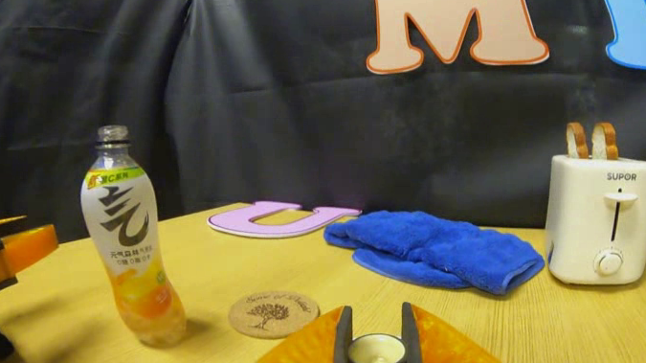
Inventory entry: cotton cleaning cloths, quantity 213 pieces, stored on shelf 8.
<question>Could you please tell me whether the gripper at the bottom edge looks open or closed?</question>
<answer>At least partly open</answer>
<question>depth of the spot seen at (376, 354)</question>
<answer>The depth is 112 millimeters.</answer>
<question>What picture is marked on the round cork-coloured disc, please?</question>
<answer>A dark tree</answer>
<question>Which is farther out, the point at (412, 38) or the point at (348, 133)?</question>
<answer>The point at (348, 133) is deeper.</answer>
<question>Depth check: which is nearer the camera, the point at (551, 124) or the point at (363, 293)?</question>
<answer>That would be the point at (363, 293).</answer>
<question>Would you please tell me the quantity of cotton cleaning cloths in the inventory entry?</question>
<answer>213 pieces</answer>
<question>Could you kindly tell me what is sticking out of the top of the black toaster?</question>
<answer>The toaster is actually white, and two slices of bread are sticking out of its top.</answer>
